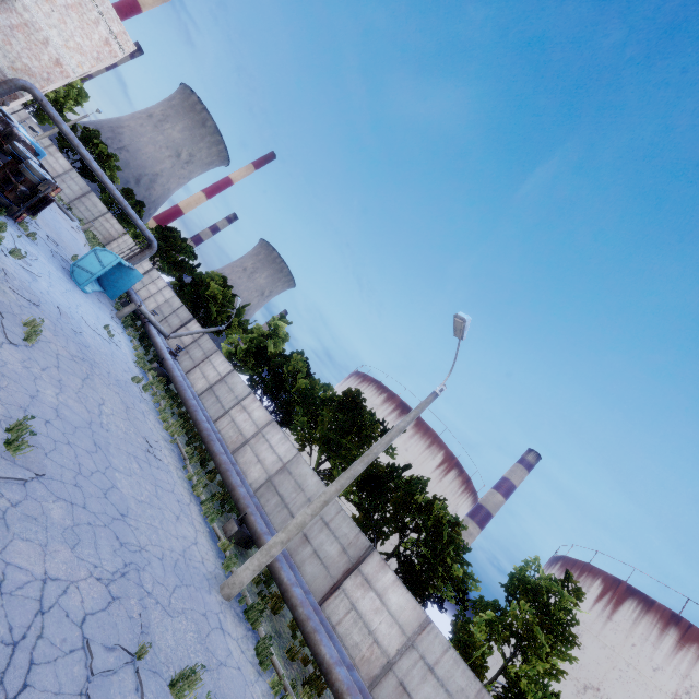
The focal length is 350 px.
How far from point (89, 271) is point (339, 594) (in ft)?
70.3

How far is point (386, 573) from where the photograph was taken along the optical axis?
1303 centimetres

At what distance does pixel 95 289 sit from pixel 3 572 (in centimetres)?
2258

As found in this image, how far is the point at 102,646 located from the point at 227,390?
17497 mm

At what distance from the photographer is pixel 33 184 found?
17562 millimetres

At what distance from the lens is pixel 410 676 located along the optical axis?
11.0 meters

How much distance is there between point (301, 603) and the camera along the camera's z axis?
1058 cm

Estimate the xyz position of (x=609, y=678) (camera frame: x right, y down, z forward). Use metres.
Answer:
(38.71, 48.93, 51.94)

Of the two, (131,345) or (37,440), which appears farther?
(131,345)

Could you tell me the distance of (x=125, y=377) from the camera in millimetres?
15742

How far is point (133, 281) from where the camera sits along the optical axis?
1031 inches

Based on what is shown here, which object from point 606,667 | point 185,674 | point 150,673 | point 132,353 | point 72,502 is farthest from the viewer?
point 606,667

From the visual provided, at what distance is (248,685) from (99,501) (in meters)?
5.23

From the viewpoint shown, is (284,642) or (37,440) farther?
(284,642)

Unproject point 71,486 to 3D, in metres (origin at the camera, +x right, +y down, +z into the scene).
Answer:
(-5.83, 2.88, 7.34)

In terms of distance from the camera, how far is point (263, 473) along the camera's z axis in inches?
687

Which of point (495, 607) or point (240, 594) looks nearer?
point (240, 594)

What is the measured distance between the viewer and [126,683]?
17.2 ft

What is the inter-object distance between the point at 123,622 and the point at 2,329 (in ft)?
27.5

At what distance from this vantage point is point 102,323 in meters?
18.9

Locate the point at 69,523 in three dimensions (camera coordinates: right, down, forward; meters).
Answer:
(-5.24, 3.26, 6.54)

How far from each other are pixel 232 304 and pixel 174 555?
99.5ft

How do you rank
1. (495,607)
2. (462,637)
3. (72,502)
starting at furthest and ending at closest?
1. (495,607)
2. (462,637)
3. (72,502)
